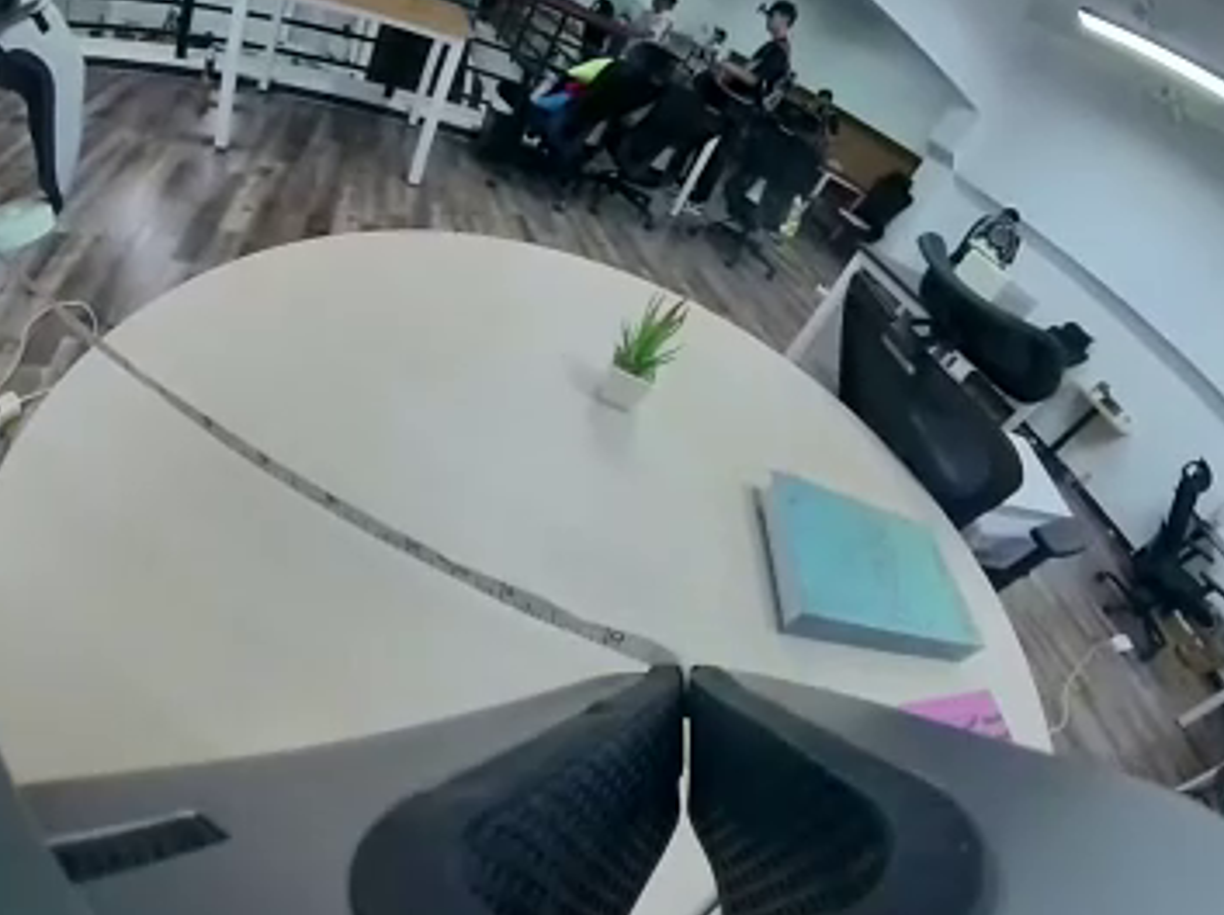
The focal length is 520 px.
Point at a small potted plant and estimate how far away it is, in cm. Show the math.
Position in the image: (650, 344)
Opposite edges: (607, 400), (678, 301)
Span in the image = sqrt((678 - 607)^2 + (400 - 301)^2) = 122 px
Physical span ≈ 12.3 cm
Depth = focal length * physical span / span in the image = 520 * 12.3 / 122 = 52.4 cm
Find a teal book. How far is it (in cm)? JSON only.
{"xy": [858, 573], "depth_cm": 48.0}
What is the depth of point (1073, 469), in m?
3.991
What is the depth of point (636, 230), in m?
3.135
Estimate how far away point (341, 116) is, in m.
2.427
